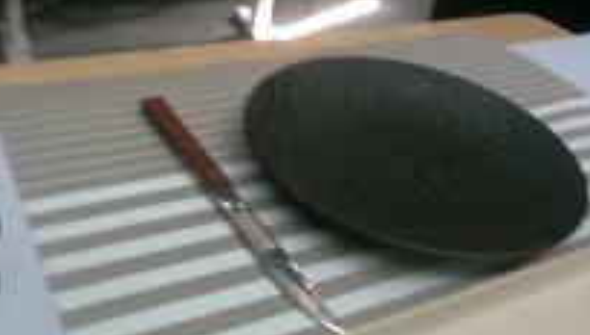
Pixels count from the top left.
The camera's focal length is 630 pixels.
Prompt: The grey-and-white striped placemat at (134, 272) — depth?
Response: 29 centimeters

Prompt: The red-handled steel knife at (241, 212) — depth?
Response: 34 centimeters

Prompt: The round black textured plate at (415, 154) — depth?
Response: 41 centimeters

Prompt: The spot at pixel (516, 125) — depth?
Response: 44 centimeters

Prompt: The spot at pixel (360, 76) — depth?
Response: 46 centimeters

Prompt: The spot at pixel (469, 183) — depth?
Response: 39 centimeters

